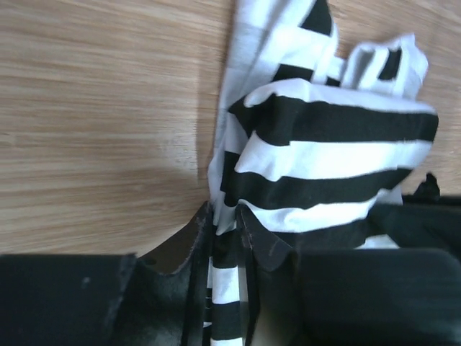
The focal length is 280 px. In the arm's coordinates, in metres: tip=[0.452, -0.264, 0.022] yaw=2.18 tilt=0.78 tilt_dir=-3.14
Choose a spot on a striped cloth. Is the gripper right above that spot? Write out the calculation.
Striped cloth: pixel (318, 144)
Where the gripper would land: (224, 209)
Error right in the image ≈ 0.046 m
Error up in the image ≈ 0.033 m
Image right, in the arm's axes = (cos(yaw), sin(yaw)) = (cos(2.18), sin(2.18)) = (-0.572, 0.820)
Image up, in the arm's axes = (-sin(yaw), cos(yaw)) = (-0.820, -0.572)
Move = error right · image right + error up · image up = 0.046 · (-0.572, 0.820) + 0.033 · (-0.820, -0.572) = (-0.053, 0.019) m
Goal = tip + move = (0.452, -0.264) + (-0.053, 0.019) = (0.399, -0.245) m
Distance to move = √((-0.053)² + 0.019²) = 0.056 m
Lined up (within 0.02 m)? 0.056 ≥ 0.02, so no
